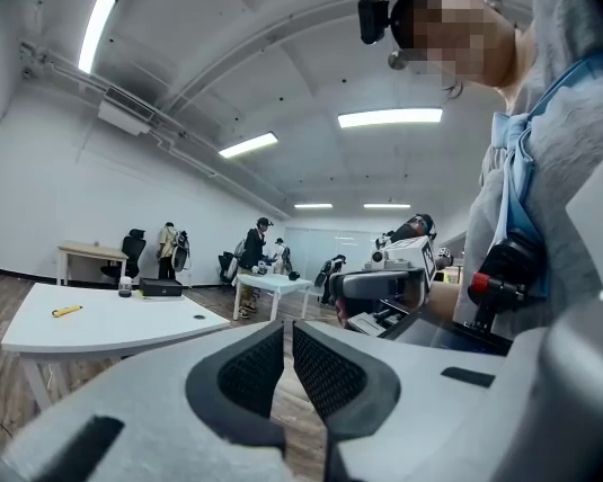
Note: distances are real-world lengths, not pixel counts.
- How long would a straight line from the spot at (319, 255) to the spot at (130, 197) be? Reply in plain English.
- The 3D distance between the spot at (319, 255) and the spot at (130, 197) comes to 5.61 m.
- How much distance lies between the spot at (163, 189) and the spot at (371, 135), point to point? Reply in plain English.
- The vector from the spot at (163, 189) to the spot at (371, 135) has a length of 4.34 m.
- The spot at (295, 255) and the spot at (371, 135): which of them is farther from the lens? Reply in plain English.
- In this photo, of the spot at (295, 255) and the spot at (371, 135), the more distant one is the spot at (295, 255).
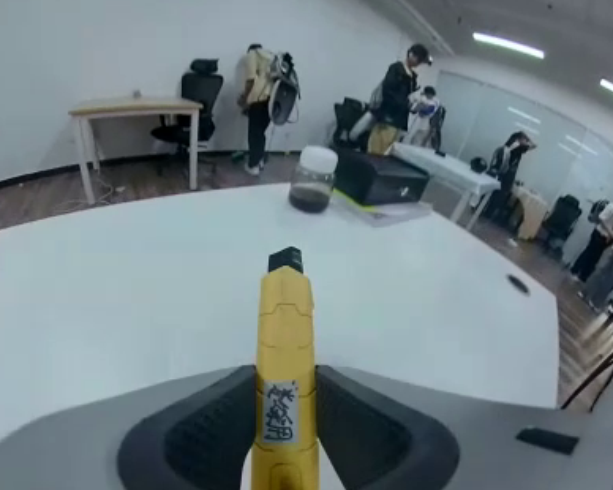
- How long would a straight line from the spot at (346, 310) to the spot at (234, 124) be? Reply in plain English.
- The 3D distance between the spot at (346, 310) and the spot at (234, 124) comes to 3.20 m.
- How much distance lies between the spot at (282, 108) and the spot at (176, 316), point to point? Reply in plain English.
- The vector from the spot at (282, 108) to the spot at (176, 316) has a length of 2.56 m.
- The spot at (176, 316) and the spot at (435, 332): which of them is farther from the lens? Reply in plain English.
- In this photo, of the spot at (176, 316) and the spot at (435, 332), the more distant one is the spot at (435, 332).
